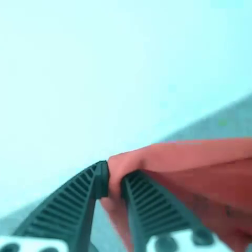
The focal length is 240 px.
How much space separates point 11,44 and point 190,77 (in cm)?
35.1

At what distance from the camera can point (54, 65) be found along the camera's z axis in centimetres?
43.1

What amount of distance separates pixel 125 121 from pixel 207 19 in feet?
0.85

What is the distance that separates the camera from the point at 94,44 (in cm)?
42.8

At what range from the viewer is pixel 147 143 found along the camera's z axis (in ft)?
1.92

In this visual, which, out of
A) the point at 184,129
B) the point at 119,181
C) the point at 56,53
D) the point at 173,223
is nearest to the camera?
the point at 173,223

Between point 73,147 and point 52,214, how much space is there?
0.46 m

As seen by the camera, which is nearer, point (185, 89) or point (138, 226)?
point (138, 226)

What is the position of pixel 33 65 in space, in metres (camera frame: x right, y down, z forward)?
(-0.165, -0.109, 0.426)

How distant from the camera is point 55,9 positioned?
15.23 inches

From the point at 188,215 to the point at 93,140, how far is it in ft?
1.53

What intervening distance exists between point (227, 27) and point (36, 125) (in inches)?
16.95

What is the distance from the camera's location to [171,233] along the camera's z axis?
0.257 feet

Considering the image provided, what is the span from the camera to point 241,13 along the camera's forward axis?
0.46m

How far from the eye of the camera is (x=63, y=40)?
0.42 m

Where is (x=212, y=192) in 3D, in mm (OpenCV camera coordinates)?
(52, 39, 141)

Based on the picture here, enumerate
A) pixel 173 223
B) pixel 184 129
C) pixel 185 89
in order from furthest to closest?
pixel 184 129, pixel 185 89, pixel 173 223

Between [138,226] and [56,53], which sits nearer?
[138,226]

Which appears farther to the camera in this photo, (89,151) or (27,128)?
(89,151)

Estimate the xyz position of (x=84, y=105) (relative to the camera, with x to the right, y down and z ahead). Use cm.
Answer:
(-8.6, -4.2, 48.7)

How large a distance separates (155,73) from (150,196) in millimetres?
411

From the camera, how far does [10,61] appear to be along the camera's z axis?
0.42 m

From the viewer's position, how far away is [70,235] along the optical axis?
80mm
